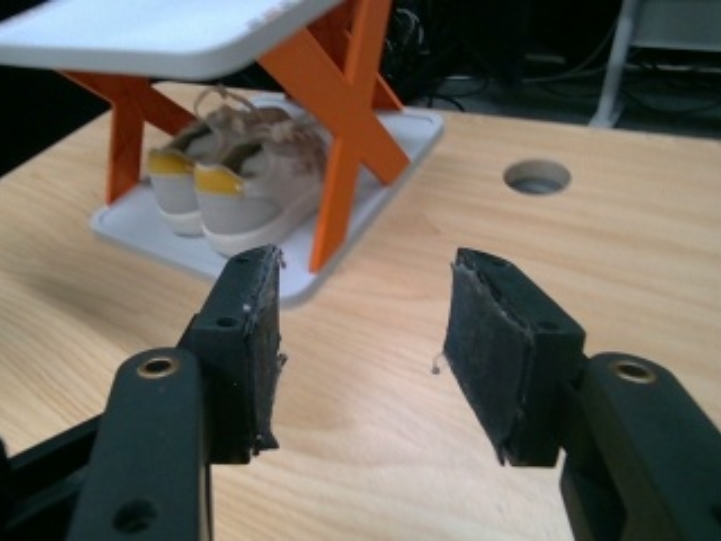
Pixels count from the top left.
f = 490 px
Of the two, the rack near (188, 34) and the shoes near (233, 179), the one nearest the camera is the rack.
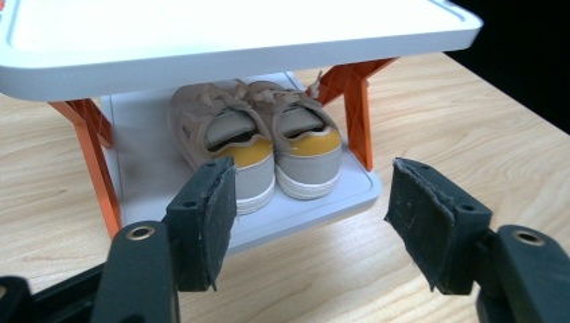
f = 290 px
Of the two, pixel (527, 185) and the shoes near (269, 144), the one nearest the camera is the shoes near (269, 144).
